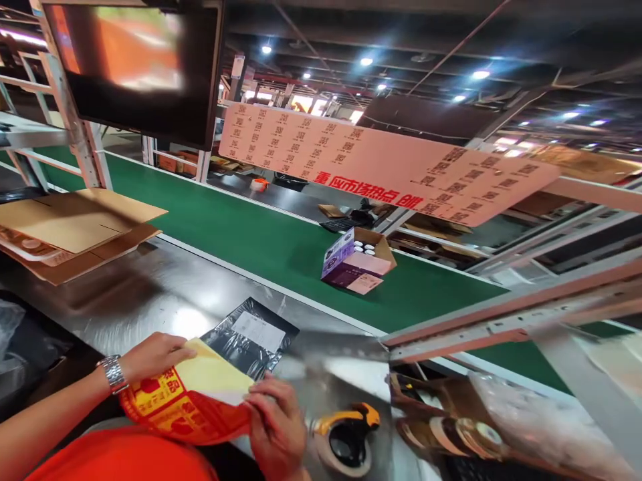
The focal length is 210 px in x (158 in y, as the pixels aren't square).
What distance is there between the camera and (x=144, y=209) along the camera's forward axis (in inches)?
25.20

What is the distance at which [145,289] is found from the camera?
72.2 cm

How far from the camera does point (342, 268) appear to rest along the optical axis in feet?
3.621

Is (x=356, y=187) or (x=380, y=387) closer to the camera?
(x=356, y=187)

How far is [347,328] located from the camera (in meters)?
0.959

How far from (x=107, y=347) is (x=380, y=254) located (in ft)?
3.868

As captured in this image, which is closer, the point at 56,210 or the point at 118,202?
the point at 56,210

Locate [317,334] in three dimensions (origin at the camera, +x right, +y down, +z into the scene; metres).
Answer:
(-0.020, 0.459, 0.857)

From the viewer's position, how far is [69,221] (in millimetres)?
427

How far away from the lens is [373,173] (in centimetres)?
52.9

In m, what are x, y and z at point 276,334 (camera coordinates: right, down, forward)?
(-0.116, 0.337, 0.581)

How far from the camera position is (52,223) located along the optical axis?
39.4 cm

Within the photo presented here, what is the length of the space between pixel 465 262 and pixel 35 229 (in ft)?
8.341

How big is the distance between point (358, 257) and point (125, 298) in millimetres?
1045

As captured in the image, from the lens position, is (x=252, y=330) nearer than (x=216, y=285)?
Yes

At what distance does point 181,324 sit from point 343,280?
78.1cm

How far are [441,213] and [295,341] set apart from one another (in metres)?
0.667

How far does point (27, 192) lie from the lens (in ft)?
1.996

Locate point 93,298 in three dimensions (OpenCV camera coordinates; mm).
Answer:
(-902, 336, 589)

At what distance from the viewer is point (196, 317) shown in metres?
0.648

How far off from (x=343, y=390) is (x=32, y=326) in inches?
42.50
